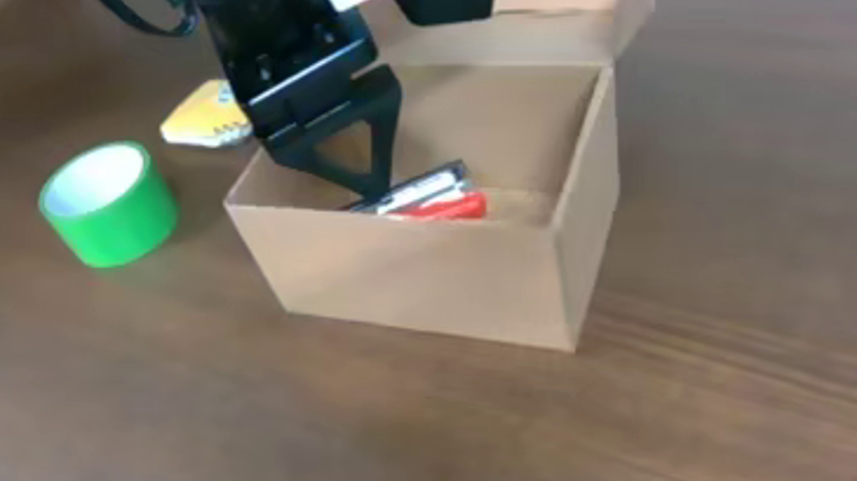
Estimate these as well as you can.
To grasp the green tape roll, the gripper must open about 8.1 centimeters.
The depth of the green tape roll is 54.8 centimeters.
